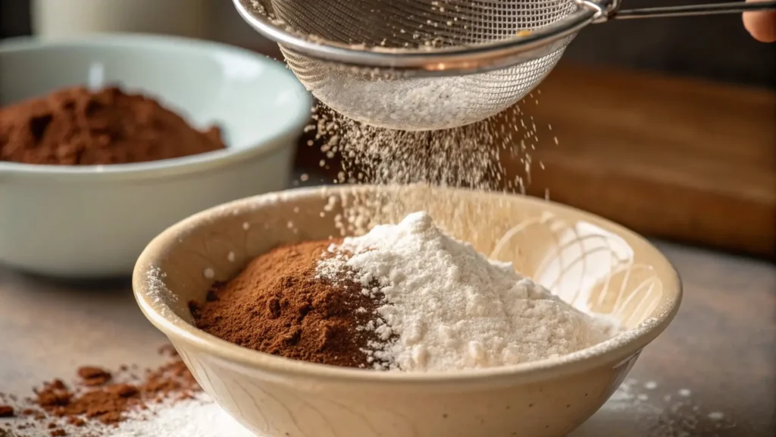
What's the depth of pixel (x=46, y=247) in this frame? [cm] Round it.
approx. 57 centimeters

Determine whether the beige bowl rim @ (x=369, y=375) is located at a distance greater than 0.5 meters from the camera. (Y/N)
N

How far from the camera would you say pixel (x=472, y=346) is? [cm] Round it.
approx. 45 centimeters

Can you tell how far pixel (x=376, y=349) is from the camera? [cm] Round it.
approx. 45 centimeters

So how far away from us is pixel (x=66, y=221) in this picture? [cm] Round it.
approx. 57 centimeters

